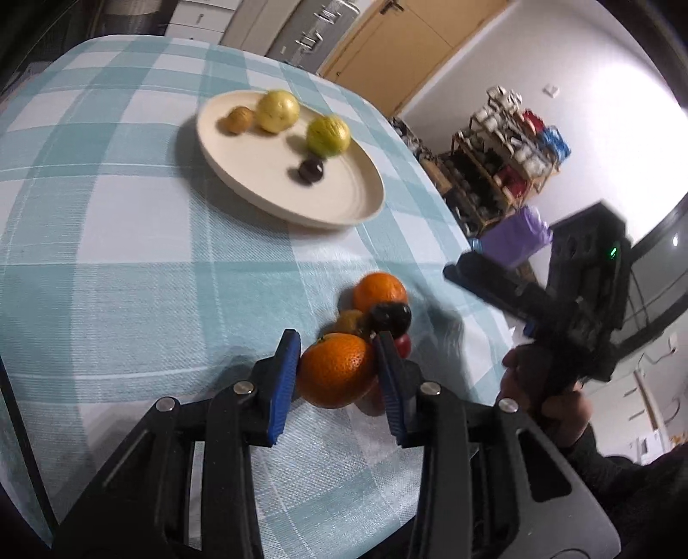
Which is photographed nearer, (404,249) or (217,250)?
(217,250)

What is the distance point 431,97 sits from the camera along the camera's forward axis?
2.043 meters

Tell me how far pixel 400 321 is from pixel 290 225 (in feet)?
0.368

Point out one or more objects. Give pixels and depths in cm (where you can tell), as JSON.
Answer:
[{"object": "checked tablecloth", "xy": [129, 258], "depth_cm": 11.9}, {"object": "small brownish fruit", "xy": [351, 321], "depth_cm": 16.2}, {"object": "shoe rack", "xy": [508, 151], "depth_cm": 128.7}, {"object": "dark plum", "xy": [390, 318], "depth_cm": 15.5}, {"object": "cream plate", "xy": [344, 202], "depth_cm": 25.7}, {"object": "red tomato", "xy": [403, 344]}]

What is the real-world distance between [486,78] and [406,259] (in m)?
2.445

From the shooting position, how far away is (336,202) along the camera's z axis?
25.0 centimetres

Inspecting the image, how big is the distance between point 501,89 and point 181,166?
203.9 centimetres

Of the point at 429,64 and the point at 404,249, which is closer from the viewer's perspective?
the point at 404,249

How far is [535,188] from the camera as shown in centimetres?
131.9

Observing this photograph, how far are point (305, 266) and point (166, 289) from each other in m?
0.100

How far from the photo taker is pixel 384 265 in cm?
24.8

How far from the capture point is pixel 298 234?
0.205 meters

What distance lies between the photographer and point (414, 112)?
2211 millimetres

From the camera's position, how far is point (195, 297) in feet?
0.443

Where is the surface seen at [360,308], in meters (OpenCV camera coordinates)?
(0.016, 0.028, 0.185)

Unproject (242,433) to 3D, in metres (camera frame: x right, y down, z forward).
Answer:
(-0.026, 0.046, 0.060)

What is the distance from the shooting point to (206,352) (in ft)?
0.405

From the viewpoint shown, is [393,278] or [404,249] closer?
[393,278]
